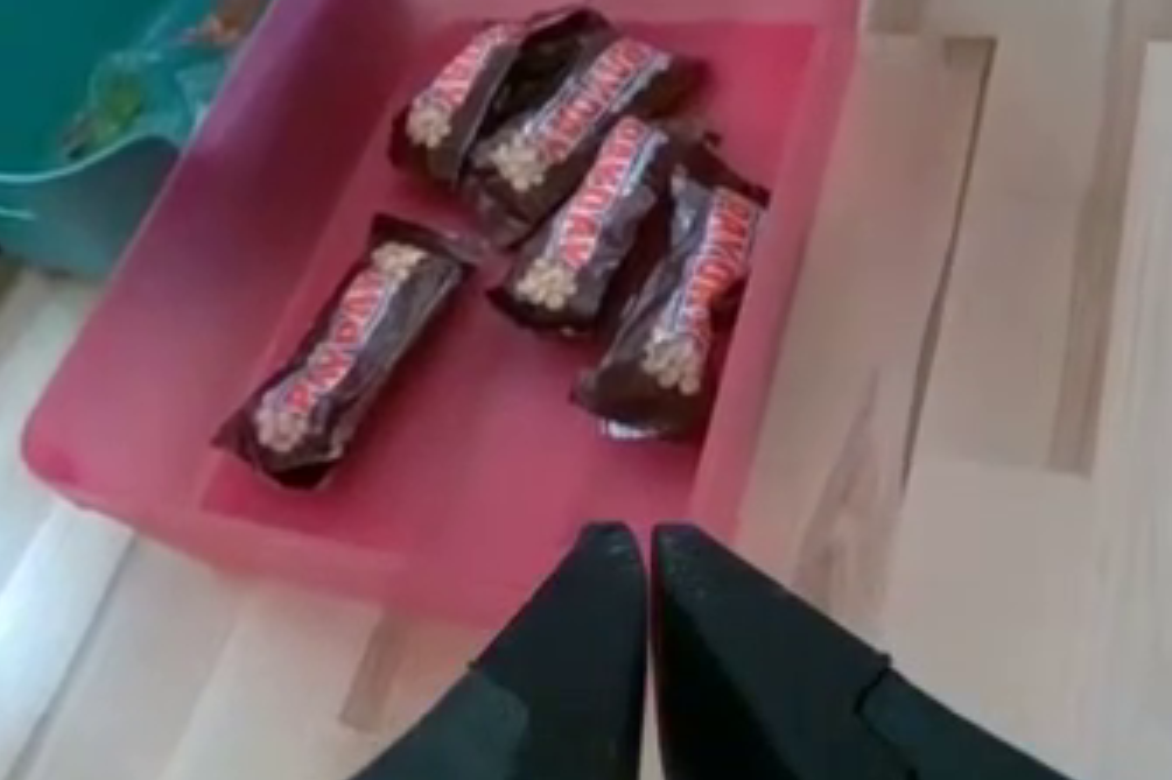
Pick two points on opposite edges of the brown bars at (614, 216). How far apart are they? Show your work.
Actual size ≈ 7.7 cm
Edge pixels: (532, 327), (676, 134)
Size in the image = √((676 − 532)² + (327 − 134)²) = 241 px
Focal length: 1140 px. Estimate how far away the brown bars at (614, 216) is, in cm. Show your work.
Distance from the camera = focal length × actual size ÷ size in the image = 1140 × 7.7 ÷ 241 = 36.4 cm
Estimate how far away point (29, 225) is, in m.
0.381
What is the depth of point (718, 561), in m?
0.095
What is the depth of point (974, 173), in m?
0.345
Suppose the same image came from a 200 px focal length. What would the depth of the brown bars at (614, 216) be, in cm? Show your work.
Distance from the camera = focal length × actual size ÷ size in the image = 200 × 7.7 ÷ 241 = 6.4 cm
